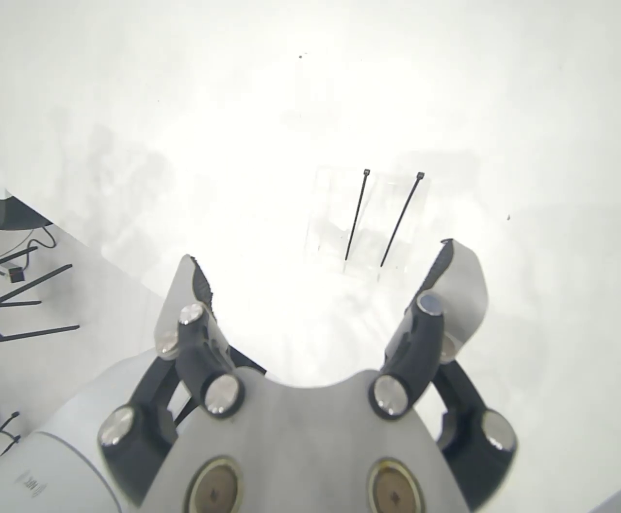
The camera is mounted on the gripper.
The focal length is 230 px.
Checking: how far is the point at (260, 218) from my camera right now (mm)?
Roughly 264 mm.
Distance of the point at (351, 354) from the lens (mm)?
Roughly 258 mm.
Checking: how far is the point at (260, 218) from the point at (81, 415) (mm)?
Roughly 462 mm.
is the point at (81, 415) closer than 800 mm to the camera
Yes.
From the point at (178, 260), how far is the point at (351, 354) (mm)?
Roughly 272 mm.
